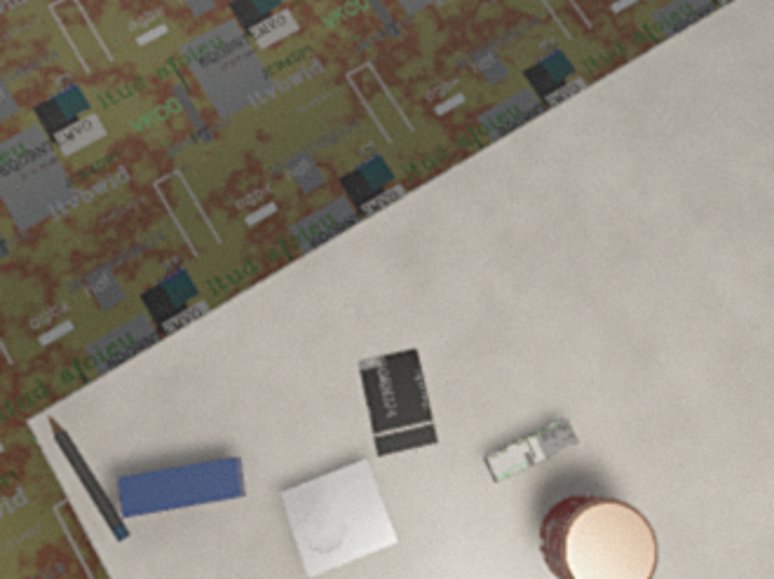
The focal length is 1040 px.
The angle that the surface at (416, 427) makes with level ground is 0 degrees.
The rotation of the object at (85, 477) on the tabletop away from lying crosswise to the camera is 55 degrees.
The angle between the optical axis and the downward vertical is 10 degrees.
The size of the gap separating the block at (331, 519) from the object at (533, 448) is 9cm.
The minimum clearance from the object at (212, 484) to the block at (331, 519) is 3cm.
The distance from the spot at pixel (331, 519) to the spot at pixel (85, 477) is 21cm.
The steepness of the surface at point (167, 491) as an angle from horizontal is 0 degrees.
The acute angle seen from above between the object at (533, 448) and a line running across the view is 25 degrees.
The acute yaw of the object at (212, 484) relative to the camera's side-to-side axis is 9 degrees.
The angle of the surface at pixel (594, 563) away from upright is 90 degrees.
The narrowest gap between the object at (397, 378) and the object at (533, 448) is 4cm.
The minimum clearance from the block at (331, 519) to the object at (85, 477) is 13cm.
